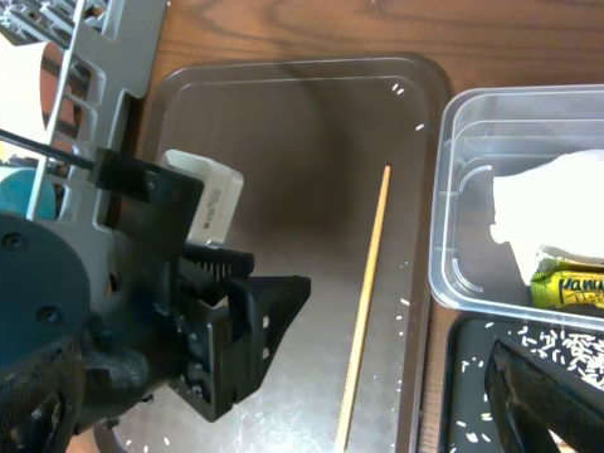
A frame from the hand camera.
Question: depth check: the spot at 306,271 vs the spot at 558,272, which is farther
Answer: The spot at 306,271

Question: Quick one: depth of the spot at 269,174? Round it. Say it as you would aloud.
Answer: Thirty-nine centimetres

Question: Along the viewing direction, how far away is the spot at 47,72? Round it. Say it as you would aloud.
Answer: Thirty-four centimetres

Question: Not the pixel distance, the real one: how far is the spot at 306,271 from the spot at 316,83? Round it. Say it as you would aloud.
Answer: Eighteen centimetres

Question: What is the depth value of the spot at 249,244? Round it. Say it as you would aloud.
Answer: Thirty-eight centimetres

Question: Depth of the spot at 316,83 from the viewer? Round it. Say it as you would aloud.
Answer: Thirty-nine centimetres

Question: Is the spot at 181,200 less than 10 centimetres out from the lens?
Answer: No

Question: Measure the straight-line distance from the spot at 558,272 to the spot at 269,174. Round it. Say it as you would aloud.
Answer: Twenty-four centimetres

